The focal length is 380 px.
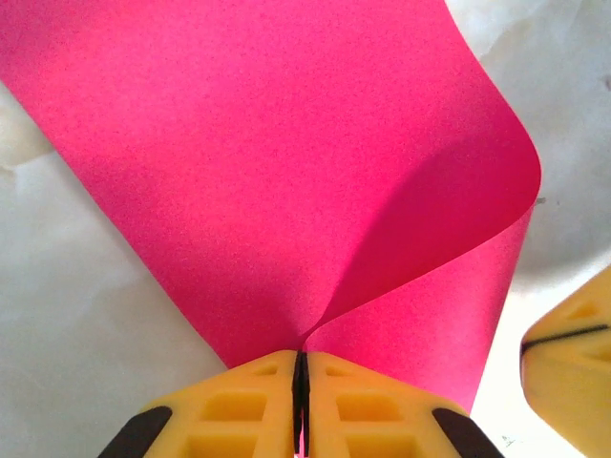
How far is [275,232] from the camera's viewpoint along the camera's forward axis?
8.7 cm

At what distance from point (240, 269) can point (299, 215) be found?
0.019 metres

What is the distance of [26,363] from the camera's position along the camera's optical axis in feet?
0.242

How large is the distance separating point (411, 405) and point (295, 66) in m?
0.072

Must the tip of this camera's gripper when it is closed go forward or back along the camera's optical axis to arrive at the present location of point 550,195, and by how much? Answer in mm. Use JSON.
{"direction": "forward", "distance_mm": 24}

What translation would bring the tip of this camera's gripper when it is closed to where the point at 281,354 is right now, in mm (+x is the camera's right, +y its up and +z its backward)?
(-5, 6, 7)

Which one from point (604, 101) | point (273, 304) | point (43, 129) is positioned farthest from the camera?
point (604, 101)

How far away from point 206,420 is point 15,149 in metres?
0.059

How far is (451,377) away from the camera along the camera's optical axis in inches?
4.33

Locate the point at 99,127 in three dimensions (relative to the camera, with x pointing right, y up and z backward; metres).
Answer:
(-0.038, 0.020, -0.071)

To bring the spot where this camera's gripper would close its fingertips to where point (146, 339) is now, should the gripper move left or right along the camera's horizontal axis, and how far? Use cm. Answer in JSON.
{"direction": "left", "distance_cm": 3.4}

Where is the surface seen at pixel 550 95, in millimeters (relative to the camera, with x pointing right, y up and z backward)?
(76, 41, -112)

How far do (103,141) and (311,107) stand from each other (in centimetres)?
4.4

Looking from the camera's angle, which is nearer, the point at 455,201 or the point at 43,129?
the point at 43,129

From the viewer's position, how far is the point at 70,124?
0.070 meters

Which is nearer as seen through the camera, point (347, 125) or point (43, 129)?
point (43, 129)

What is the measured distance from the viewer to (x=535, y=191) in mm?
114

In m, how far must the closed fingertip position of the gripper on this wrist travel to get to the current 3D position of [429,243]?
0.047

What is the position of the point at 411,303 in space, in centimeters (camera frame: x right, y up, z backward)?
(3.1, -1.9, -10.2)

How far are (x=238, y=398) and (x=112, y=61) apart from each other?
2.69 inches

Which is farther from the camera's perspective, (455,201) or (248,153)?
(455,201)

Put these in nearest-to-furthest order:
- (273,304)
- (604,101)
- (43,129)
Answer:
(43,129)
(273,304)
(604,101)

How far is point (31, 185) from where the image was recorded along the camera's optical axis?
0.229ft

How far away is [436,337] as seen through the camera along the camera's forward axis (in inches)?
4.16

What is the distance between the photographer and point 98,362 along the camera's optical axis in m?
0.078

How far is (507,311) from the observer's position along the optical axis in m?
0.118

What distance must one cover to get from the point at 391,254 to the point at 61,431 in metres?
0.085
